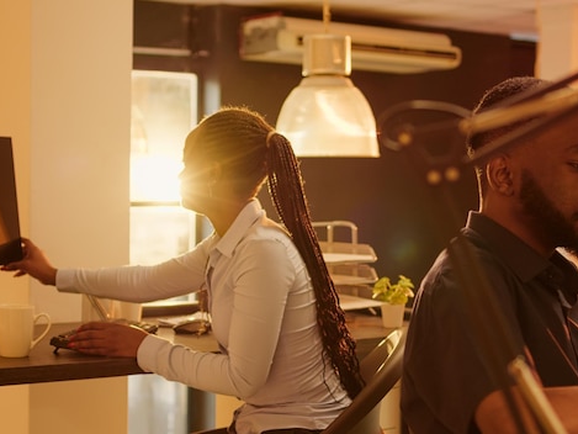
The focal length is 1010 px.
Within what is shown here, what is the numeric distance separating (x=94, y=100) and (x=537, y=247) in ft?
6.01

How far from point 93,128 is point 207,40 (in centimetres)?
270

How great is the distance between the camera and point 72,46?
294cm

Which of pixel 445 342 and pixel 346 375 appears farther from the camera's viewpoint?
pixel 346 375

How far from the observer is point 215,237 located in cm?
240

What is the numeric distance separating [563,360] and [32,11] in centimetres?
200

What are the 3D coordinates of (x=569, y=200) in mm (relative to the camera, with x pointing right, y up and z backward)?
(379, 22, -1371)

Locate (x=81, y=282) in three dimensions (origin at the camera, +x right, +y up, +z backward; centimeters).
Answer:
(-53, -17, -258)

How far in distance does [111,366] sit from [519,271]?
0.99 metres

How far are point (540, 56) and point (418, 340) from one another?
482 cm

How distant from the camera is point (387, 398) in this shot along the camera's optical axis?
347cm

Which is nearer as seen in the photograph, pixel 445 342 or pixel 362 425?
pixel 445 342

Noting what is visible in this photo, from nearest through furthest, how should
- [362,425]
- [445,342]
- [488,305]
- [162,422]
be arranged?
[488,305]
[445,342]
[362,425]
[162,422]

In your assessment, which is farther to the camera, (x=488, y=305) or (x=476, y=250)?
(x=476, y=250)

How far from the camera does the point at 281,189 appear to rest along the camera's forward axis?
2.13 metres

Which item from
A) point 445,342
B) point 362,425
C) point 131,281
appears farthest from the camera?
point 131,281

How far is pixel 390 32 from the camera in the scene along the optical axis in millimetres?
5849

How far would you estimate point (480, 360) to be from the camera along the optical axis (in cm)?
124

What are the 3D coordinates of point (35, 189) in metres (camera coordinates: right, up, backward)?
(-0.73, 0.08, -2.88)

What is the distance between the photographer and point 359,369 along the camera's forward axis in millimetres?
2184

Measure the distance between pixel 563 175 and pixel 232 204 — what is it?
0.91 m

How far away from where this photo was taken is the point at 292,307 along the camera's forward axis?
2046 millimetres

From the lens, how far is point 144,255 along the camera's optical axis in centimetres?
546
